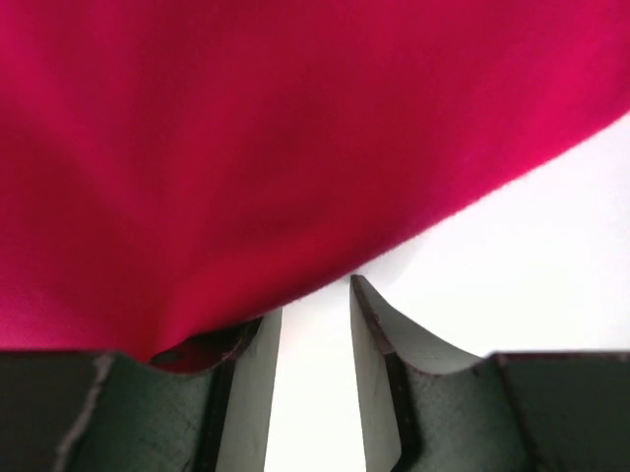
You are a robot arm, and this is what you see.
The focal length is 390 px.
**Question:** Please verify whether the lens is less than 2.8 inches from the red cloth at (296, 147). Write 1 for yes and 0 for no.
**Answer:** 0

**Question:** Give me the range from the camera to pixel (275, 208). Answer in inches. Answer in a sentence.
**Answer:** Pixel (275, 208) sits about 4.5 inches away.

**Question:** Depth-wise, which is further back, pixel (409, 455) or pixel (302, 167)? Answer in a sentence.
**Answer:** I think pixel (302, 167).

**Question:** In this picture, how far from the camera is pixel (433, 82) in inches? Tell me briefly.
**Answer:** Around 3.9 inches.

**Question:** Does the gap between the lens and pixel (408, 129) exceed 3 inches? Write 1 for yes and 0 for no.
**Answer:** 1

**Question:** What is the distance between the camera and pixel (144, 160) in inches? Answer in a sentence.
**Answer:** Pixel (144, 160) sits about 4.4 inches away.

